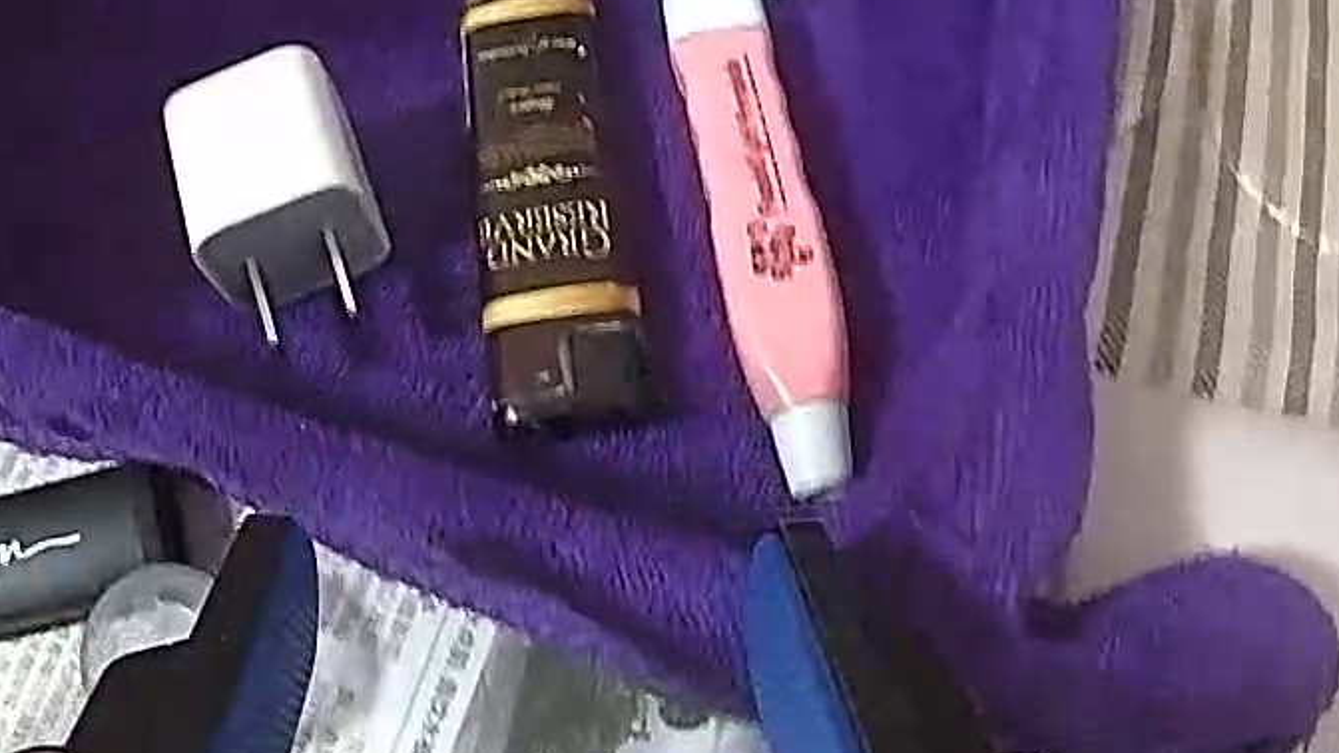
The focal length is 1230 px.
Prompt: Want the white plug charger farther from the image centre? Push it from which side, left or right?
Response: right

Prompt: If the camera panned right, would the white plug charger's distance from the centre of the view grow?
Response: yes

